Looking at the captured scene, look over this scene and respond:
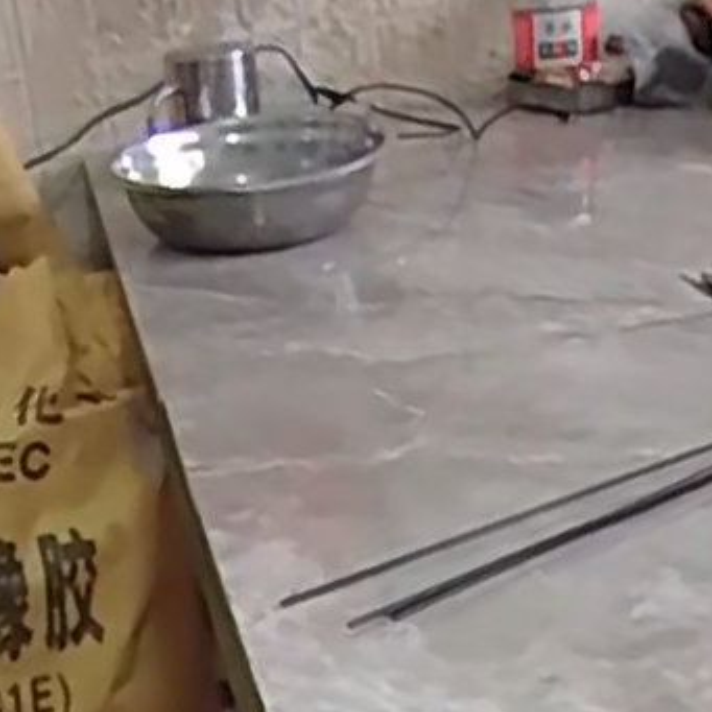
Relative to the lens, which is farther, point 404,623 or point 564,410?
point 564,410

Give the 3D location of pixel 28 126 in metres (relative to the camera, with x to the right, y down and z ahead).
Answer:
(-0.379, -0.266, 1.575)

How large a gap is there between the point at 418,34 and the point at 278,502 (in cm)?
121.2

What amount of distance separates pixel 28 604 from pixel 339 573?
1.801 ft

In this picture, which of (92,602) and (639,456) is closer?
(639,456)

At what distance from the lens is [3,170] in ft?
5.035

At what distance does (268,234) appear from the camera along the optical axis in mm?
1108

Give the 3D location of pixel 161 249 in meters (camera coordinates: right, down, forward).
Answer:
(-0.159, -0.087, 1.125)

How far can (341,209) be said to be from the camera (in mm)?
1118

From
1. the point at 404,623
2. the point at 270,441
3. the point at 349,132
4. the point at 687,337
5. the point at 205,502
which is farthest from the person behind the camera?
the point at 349,132

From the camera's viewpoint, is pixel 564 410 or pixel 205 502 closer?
pixel 205 502

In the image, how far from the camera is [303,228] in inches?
43.48

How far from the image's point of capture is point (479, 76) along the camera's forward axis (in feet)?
5.693

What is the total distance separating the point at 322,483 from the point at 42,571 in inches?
18.60

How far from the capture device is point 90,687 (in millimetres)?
1078

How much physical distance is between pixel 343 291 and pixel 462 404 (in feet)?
0.932

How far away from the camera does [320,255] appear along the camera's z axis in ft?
3.634

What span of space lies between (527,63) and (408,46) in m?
0.145

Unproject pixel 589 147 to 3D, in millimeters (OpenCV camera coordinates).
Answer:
(242, -218, 1474)

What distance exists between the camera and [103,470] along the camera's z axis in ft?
3.626

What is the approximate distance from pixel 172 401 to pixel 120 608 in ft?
1.222

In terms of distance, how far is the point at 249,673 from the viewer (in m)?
0.525

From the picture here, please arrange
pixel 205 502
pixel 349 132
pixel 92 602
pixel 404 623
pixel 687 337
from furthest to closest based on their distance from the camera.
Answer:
1. pixel 349 132
2. pixel 92 602
3. pixel 687 337
4. pixel 205 502
5. pixel 404 623
